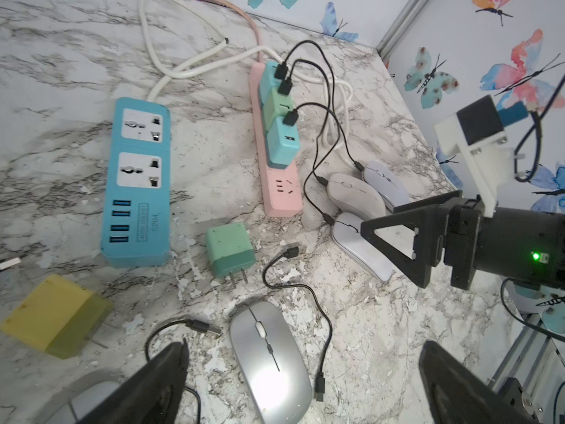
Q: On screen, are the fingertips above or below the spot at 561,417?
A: above
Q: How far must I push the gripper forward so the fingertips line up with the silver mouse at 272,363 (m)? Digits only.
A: 0.079
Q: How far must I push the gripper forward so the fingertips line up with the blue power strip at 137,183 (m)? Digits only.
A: 0.145
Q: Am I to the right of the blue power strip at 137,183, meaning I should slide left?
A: yes
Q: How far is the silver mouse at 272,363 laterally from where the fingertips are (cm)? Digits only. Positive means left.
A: 2.5
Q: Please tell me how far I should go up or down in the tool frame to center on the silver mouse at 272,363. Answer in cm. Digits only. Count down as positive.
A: 12.9
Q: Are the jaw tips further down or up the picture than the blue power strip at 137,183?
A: down
